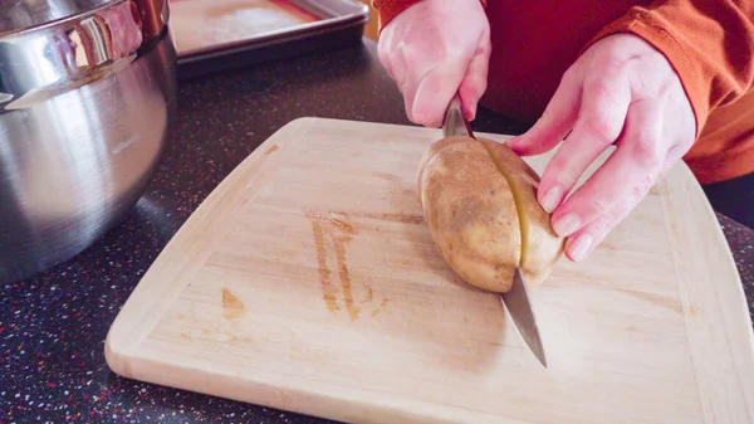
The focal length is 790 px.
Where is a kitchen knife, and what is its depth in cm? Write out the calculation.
Pixel: (518, 287)
Endpoints: (450, 101), (543, 365)
Span in pixels = √((543 − 450)² + (365 − 101)²) = 280 px
True span ≈ 16.5 cm
Distance from the camera = focal length × true span ÷ span in pixels = 790 × 16.5 ÷ 280 = 46.6 cm
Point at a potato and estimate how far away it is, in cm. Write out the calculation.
Pixel: (486, 213)
Endpoints: (436, 141), (535, 286)
Span in pixels = √((535 − 436)² + (286 − 141)²) = 176 px
True span ≈ 10.8 cm
Distance from the camera = focal length × true span ÷ span in pixels = 790 × 10.8 ÷ 176 = 48.5 cm
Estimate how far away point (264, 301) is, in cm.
49.4
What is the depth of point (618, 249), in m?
0.537
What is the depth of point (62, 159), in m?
0.440
